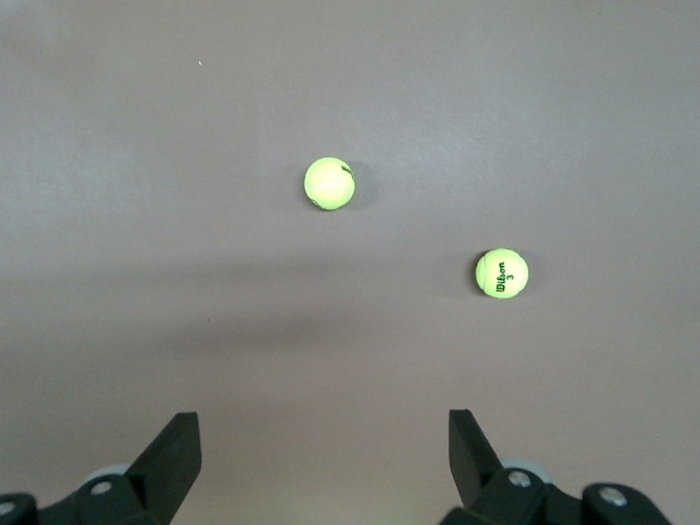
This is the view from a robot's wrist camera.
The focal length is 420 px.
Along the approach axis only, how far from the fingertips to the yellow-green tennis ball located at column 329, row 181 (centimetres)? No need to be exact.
About 39 centimetres, forward only.
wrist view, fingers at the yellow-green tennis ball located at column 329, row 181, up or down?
Up.
